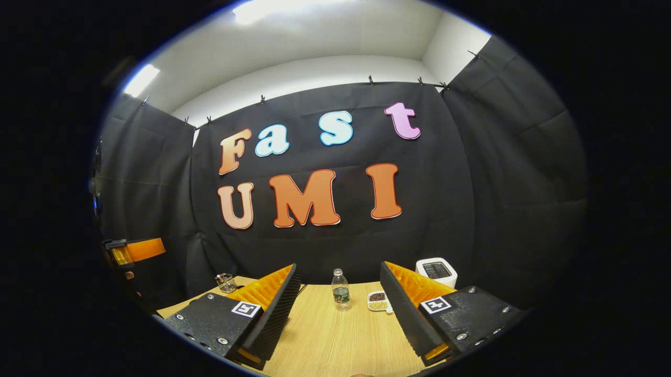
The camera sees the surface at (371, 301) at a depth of 0.502 meters.
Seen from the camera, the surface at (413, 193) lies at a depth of 0.775 meters.
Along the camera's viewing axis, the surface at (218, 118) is 0.902 meters out.
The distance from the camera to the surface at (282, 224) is 0.824 meters.
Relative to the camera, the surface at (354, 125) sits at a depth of 0.842 meters.
